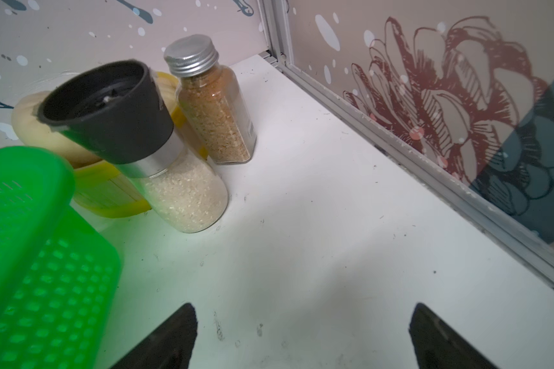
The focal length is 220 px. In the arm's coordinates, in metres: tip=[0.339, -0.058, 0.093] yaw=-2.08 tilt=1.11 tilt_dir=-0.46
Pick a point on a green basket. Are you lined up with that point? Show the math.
Green basket: pixel (54, 261)
Going straight down, the gripper lands at: (313, 335)
Error right in the picture ≈ -0.159 m
Error up in the picture ≈ 0.031 m
Picture right, in the arm's axes = (cos(yaw), sin(yaw)) = (cos(-2.08), sin(-2.08)) = (-0.487, -0.873)
Picture up, in the arm's axes = (-sin(yaw), cos(yaw)) = (0.873, -0.487)
Move = error right * picture right + error up * picture up = -0.159 * (-0.487, -0.873) + 0.031 * (0.873, -0.487) = (0.104, 0.124) m
Goal = tip + move = (0.339, -0.058) + (0.104, 0.124) = (0.443, 0.066) m
Length of the move = sqrt(0.104^2 + 0.124^2) = 0.162 m
Lined up (within 0.02 m)? 0.162 >= 0.02, so no
